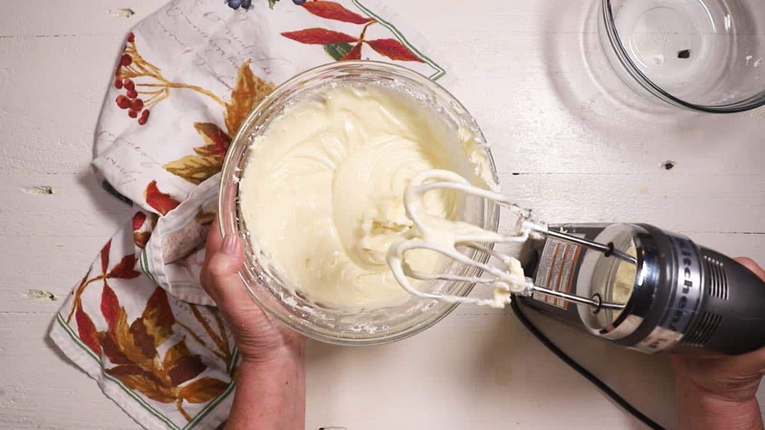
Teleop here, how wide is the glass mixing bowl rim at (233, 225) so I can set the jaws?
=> Somewhere near 23.3 cm.
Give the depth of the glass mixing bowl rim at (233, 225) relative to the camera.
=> 56.1 cm or so.
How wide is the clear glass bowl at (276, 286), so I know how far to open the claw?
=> 23.4 cm or so.
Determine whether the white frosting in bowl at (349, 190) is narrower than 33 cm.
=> yes
